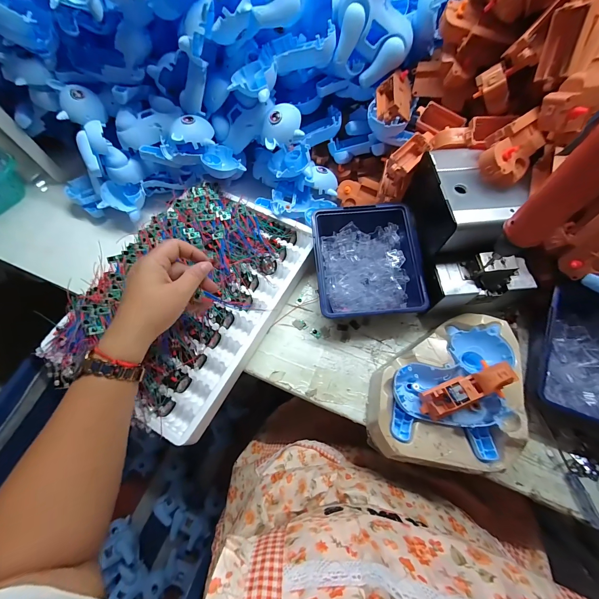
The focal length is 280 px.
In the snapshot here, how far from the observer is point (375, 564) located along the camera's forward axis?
0.183 meters

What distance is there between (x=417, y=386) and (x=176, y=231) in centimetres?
39.9

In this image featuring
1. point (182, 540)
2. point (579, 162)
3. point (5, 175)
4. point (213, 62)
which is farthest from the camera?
point (182, 540)

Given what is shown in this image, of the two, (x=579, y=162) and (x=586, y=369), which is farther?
(x=586, y=369)

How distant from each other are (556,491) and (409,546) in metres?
0.240

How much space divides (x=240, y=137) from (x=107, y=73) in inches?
8.51

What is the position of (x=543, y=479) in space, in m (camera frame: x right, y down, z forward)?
(0.282, 0.208, 0.326)

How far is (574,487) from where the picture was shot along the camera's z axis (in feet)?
1.052

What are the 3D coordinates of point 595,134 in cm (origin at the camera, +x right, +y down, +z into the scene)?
(20.0, -11.1, 19.0)

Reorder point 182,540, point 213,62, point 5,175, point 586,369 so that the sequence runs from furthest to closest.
point 182,540 > point 5,175 > point 213,62 > point 586,369

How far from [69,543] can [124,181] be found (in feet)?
1.580

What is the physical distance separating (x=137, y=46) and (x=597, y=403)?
77.5 cm

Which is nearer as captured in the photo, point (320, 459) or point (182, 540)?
point (320, 459)

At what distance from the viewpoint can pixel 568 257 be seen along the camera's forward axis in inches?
13.20

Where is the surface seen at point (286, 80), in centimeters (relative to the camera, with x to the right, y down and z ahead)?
(-2.2, -38.3, 49.2)

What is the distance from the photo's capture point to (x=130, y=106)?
48.4 cm

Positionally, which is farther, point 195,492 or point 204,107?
point 195,492

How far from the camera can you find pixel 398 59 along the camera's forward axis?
1.333 ft

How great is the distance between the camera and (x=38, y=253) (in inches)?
19.88

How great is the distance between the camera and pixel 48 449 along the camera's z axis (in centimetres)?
23.3

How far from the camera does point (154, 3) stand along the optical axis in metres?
0.377

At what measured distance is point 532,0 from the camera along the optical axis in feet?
1.011

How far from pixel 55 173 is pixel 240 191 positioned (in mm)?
361
